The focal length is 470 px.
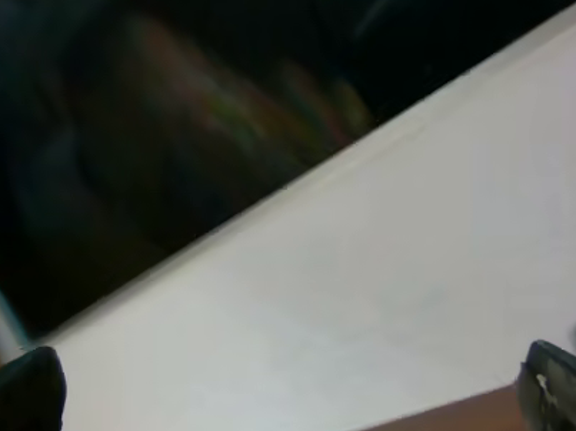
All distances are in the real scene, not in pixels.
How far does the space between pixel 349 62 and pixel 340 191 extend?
0.574ft

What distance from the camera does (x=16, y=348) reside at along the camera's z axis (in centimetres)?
104.8

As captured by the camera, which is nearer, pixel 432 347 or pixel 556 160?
pixel 556 160

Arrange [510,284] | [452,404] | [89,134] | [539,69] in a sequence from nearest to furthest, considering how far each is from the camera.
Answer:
[539,69] → [510,284] → [452,404] → [89,134]

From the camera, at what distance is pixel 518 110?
54.2 cm

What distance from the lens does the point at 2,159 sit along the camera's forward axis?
985 mm

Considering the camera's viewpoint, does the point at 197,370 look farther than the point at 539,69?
Yes

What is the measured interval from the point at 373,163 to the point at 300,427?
441mm

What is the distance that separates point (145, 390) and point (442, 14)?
797 millimetres

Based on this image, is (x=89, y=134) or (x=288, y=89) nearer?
(x=288, y=89)

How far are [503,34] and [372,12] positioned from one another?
0.533ft

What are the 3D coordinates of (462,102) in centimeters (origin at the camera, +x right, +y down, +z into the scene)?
(21.2, -13.8, 56.4)

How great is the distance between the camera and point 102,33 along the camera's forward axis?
799 mm

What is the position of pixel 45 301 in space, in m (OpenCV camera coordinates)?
(-0.535, 0.190, 1.011)

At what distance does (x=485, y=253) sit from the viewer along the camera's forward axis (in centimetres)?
58.5

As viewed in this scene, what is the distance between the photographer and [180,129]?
2.518ft

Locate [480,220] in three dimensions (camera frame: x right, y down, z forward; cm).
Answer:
(24.0, 0.6, 58.0)

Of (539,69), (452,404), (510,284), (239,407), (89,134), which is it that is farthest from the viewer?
(89,134)

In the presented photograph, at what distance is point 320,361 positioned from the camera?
0.708 metres

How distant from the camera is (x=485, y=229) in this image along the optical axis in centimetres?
57.9

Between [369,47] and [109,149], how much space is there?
0.507m

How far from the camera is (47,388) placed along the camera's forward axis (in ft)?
0.295

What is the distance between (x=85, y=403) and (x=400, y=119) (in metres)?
0.841
